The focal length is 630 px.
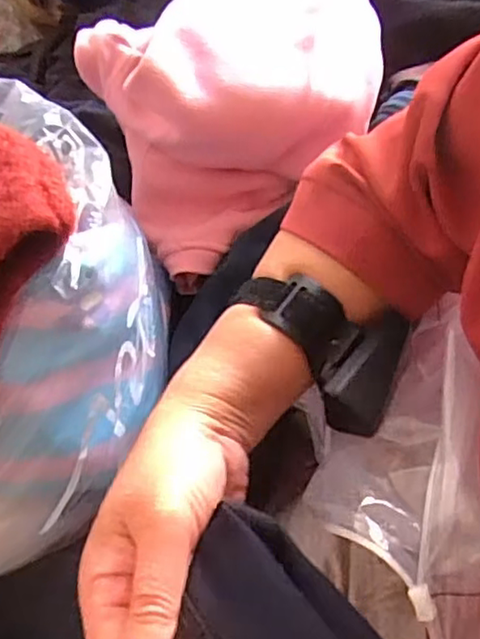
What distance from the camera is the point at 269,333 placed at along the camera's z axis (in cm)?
34.0

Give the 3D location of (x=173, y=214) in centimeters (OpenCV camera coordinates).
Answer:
(-5.9, -9.3, 55.2)

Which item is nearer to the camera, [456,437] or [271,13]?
[456,437]

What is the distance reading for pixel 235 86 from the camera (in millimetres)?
444

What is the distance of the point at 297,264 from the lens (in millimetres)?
357

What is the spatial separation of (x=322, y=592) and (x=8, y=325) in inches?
8.69

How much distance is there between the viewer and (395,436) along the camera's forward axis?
34.8 centimetres

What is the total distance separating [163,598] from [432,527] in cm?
11.4

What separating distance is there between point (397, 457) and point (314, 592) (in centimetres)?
9.4

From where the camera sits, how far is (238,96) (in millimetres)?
444

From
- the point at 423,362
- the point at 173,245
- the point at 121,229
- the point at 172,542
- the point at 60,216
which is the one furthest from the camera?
the point at 173,245

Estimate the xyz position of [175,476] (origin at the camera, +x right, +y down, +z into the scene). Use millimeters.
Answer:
(-29, 70, 293)

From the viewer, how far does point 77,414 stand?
42.6 centimetres

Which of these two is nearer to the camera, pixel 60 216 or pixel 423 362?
pixel 60 216

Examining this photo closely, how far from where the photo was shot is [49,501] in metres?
0.434

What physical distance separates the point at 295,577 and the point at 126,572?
0.234 feet

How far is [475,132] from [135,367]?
24.3 centimetres

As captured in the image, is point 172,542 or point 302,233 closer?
point 172,542

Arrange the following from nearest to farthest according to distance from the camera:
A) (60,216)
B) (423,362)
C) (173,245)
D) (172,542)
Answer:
(172,542)
(60,216)
(423,362)
(173,245)

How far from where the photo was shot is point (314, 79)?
1.520 feet

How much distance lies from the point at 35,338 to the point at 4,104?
16.5 centimetres

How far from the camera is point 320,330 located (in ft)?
1.151

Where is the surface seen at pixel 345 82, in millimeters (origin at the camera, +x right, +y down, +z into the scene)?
(83, -187, 479)
